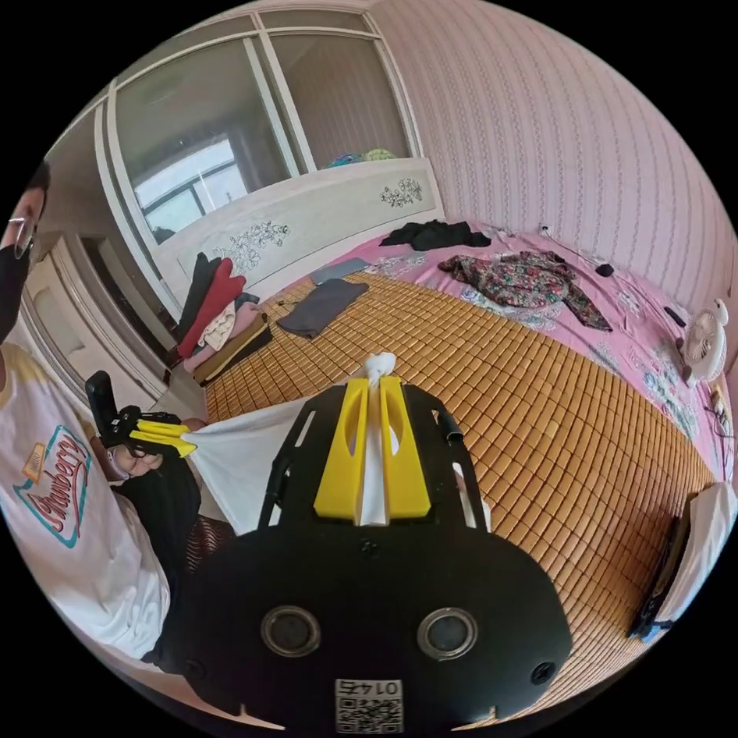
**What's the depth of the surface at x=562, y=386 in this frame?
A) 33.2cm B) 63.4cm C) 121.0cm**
A) 33.2cm

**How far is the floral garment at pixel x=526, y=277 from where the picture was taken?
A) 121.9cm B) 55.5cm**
B) 55.5cm

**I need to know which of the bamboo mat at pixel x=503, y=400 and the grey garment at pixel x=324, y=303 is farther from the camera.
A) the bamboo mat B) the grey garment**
B) the grey garment

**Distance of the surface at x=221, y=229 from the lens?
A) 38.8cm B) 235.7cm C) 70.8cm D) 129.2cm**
C) 70.8cm

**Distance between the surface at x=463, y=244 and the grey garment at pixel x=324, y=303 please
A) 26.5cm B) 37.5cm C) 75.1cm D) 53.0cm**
C) 75.1cm

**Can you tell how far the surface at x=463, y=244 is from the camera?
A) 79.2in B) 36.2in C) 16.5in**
B) 36.2in

